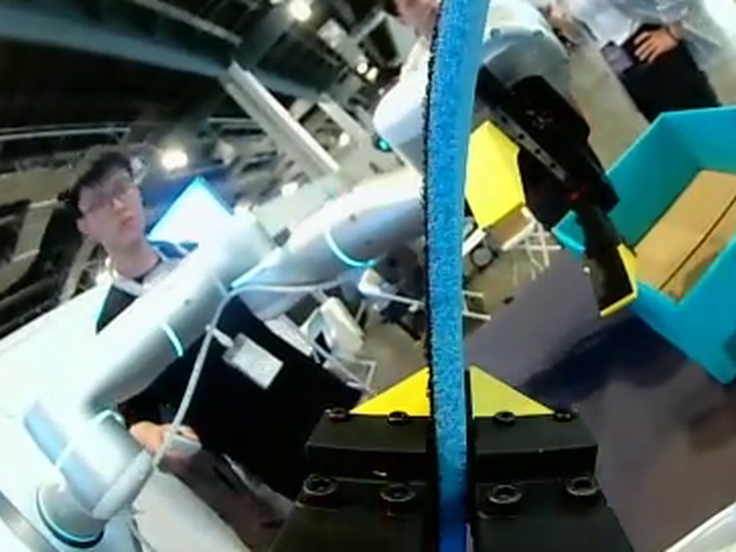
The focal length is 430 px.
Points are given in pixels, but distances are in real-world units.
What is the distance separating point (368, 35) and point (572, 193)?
7.652 metres

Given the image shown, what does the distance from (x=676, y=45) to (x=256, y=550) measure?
3.801 m

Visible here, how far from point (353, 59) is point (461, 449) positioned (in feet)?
25.404

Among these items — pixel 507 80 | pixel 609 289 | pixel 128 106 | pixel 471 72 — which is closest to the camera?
pixel 471 72

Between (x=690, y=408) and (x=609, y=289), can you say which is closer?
(x=609, y=289)

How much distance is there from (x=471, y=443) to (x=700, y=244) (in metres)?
0.614

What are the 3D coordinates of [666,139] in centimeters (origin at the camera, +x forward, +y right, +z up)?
(56.3, 49.7, 22.1)

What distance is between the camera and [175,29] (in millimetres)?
5095

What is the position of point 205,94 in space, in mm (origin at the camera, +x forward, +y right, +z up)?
(6511, -2919, 2941)

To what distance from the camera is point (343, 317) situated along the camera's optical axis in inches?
174.26

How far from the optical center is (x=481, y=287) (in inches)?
132.88

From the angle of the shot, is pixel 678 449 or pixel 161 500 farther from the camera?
pixel 161 500

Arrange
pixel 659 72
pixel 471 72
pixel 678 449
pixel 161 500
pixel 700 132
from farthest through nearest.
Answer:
pixel 161 500 → pixel 659 72 → pixel 700 132 → pixel 678 449 → pixel 471 72

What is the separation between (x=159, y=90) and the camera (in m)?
5.823

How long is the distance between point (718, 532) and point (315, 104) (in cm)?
766.4

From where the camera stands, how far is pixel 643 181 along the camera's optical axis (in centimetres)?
59.5

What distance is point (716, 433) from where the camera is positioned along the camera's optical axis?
0.300 meters

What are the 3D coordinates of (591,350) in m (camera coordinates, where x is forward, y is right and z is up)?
(0.577, 0.329, -0.122)

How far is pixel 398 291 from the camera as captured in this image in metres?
2.838

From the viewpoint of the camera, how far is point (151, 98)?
5839mm

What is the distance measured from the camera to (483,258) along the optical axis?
363.1cm

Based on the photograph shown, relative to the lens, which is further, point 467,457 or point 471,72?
point 467,457

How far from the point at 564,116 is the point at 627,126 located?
11.661ft
